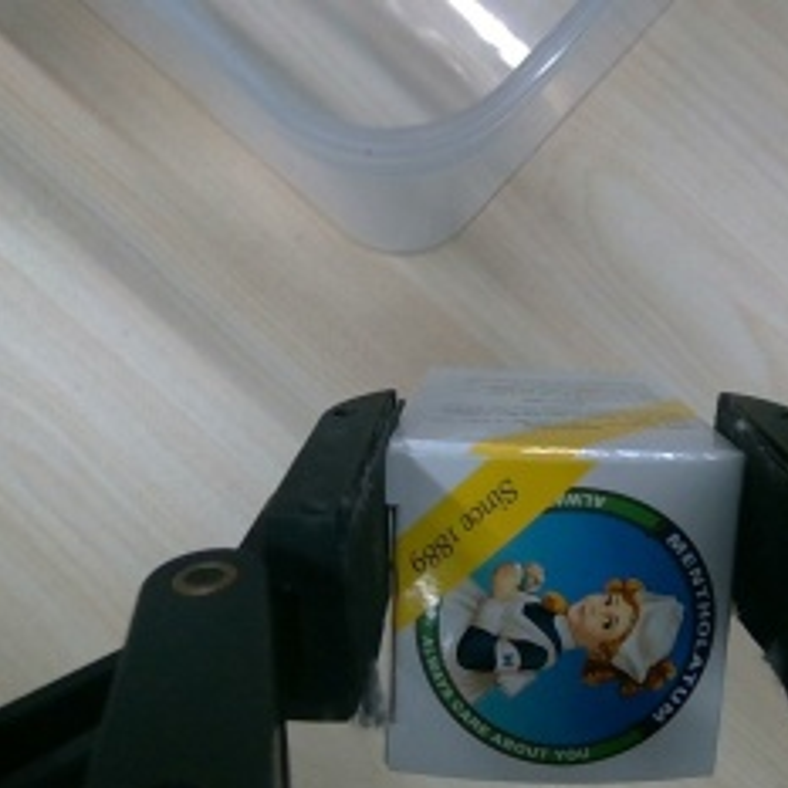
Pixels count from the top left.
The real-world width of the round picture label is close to 3.4 centimeters.
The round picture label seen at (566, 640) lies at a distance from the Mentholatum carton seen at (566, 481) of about 1.9 centimeters.
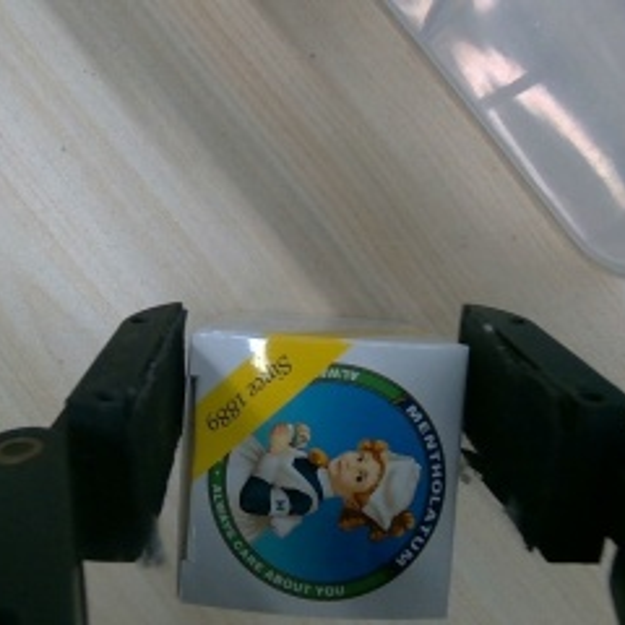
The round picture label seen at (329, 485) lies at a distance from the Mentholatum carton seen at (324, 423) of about 1.0 centimeters.
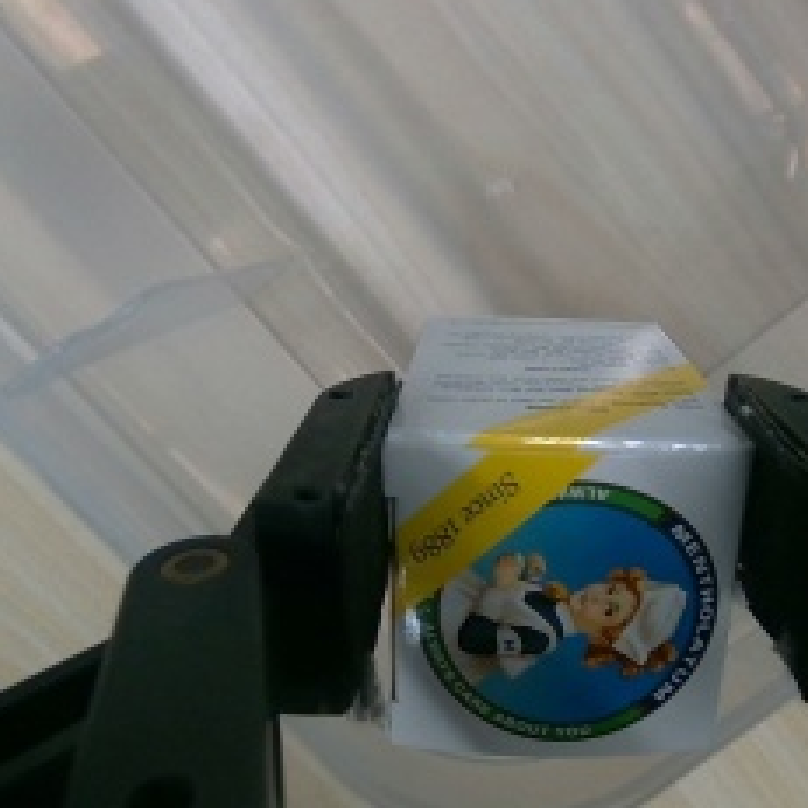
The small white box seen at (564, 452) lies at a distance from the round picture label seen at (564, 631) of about 2.1 centimeters.
